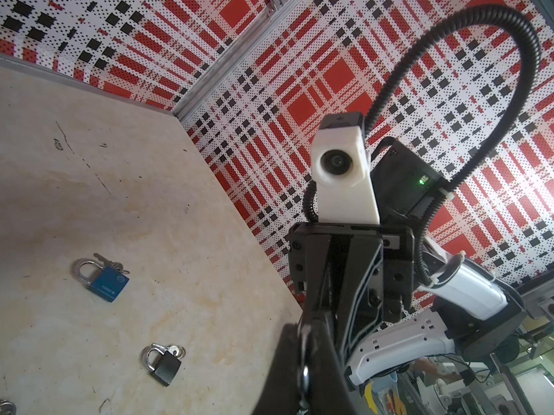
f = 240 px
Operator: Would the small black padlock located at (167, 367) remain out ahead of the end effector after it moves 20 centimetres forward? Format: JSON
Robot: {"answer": false}
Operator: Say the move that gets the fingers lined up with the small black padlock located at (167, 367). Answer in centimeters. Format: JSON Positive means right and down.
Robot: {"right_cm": -19, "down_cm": 25}
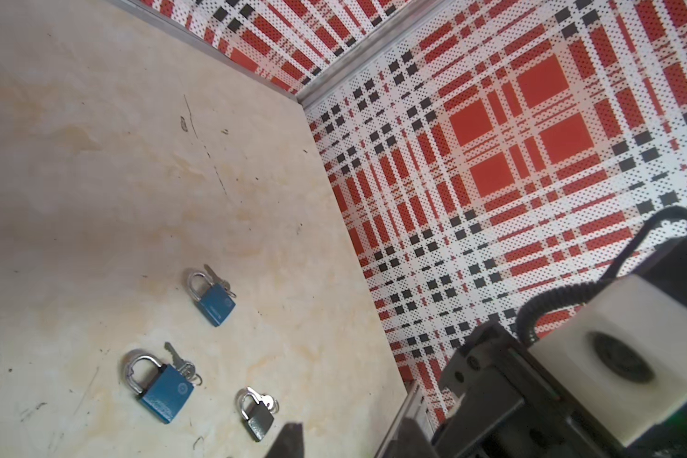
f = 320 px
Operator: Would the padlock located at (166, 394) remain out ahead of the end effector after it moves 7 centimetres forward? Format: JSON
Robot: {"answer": true}
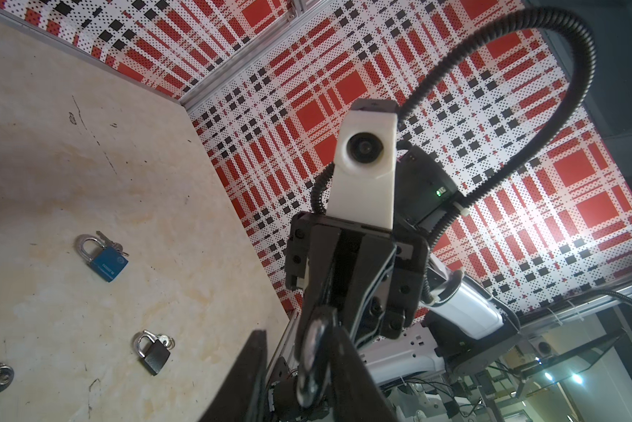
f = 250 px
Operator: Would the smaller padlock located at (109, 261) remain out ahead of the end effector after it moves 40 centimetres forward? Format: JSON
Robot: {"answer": false}
